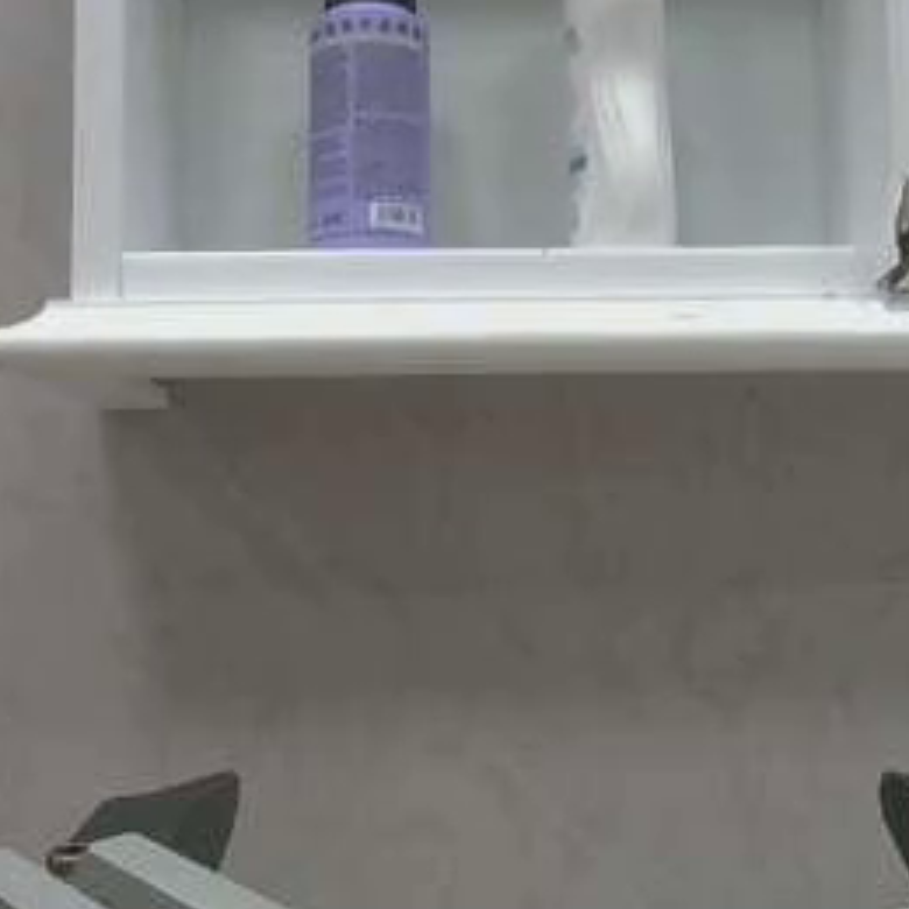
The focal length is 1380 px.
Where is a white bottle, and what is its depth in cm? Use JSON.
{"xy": [617, 75], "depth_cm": 49.8}
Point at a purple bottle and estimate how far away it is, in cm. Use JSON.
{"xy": [368, 96], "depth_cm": 48.6}
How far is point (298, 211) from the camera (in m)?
0.57
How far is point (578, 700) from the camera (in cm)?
55.7
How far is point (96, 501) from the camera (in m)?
0.56
